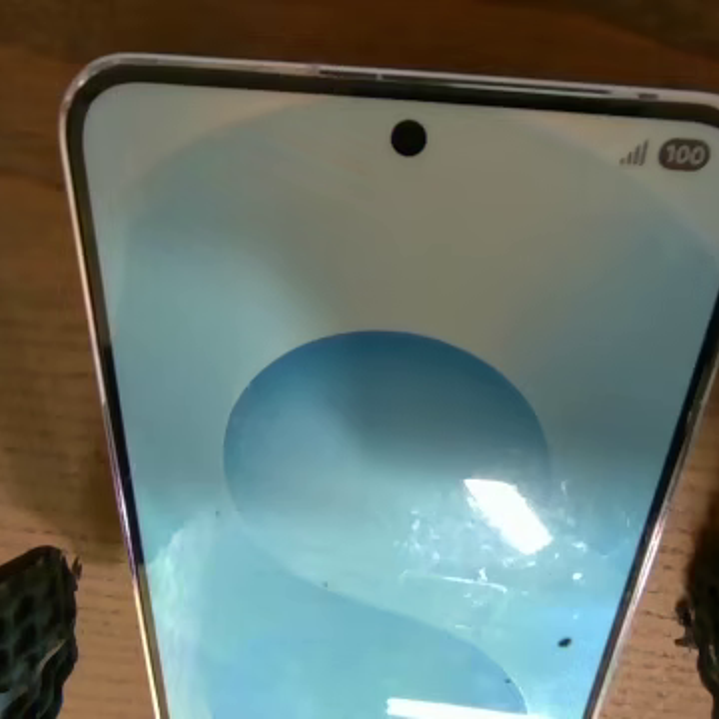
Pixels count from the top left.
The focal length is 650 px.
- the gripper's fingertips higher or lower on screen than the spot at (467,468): Lower.
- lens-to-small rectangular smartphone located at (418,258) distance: 7 cm.
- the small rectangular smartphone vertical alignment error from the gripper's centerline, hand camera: 5 cm up.
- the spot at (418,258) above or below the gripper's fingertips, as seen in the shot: Above.
